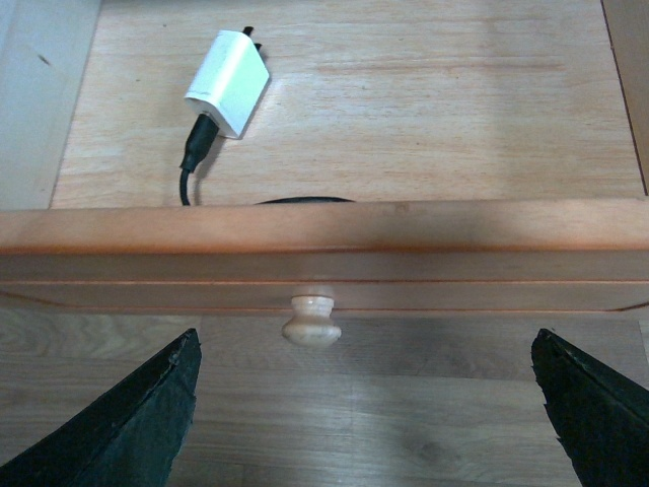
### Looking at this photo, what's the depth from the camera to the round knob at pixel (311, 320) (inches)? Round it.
It's about 6in away.

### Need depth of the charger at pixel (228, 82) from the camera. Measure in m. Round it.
Somewhere near 0.21m.

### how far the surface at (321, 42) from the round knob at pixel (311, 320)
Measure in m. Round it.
~0.18m

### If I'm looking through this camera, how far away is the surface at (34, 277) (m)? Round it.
It's about 0.15m away.

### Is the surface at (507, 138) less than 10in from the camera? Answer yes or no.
Yes.

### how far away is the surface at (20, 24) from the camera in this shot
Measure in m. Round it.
Approximately 0.22m.

